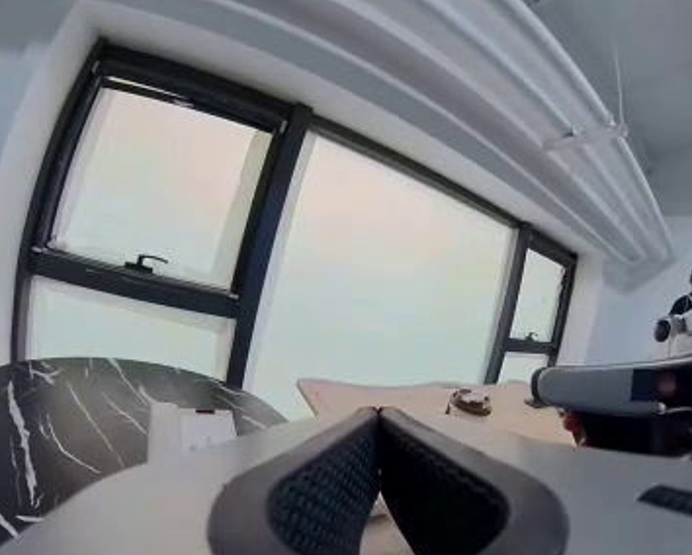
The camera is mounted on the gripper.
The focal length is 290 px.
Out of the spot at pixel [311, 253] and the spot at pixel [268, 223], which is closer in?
spot at pixel [268, 223]

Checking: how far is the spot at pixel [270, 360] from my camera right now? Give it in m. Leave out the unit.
1.31

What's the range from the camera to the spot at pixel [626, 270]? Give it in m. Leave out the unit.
2.23

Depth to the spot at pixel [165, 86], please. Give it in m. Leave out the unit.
0.97

